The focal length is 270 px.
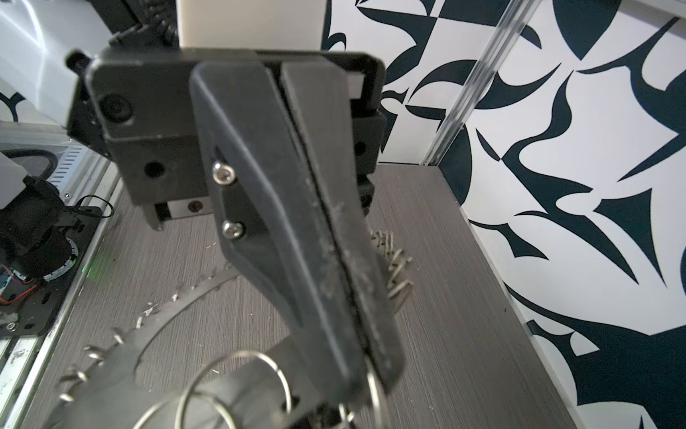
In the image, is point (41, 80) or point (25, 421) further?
point (25, 421)

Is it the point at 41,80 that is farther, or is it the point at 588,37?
the point at 588,37

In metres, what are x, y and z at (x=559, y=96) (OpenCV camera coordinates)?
(0.361, -0.187, 0.489)

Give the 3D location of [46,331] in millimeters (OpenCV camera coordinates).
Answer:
(-390, 144, 312)

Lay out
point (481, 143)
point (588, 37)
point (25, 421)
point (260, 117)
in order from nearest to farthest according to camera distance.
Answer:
point (260, 117) → point (25, 421) → point (588, 37) → point (481, 143)

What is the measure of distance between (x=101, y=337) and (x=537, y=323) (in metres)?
0.694

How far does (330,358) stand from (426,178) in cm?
69.2

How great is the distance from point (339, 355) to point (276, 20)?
94 mm

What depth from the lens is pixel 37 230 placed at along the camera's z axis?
0.923ft

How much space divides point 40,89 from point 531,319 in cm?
69.5

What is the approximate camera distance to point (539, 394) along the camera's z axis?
440mm

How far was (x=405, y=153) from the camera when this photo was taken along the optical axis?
76.5cm

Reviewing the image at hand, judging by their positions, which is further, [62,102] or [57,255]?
[57,255]

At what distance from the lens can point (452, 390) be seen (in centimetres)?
40.8

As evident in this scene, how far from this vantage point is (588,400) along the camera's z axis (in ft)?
1.461

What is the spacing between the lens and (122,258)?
0.394 metres

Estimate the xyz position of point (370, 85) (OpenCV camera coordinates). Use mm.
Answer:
(10, -49, 109)

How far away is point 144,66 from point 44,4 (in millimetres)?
160

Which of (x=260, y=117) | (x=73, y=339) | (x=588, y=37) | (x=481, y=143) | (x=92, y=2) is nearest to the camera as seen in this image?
(x=260, y=117)

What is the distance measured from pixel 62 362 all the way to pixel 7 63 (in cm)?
34.6

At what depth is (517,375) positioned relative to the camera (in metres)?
0.449

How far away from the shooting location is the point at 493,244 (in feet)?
1.991

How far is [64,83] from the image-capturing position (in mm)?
139
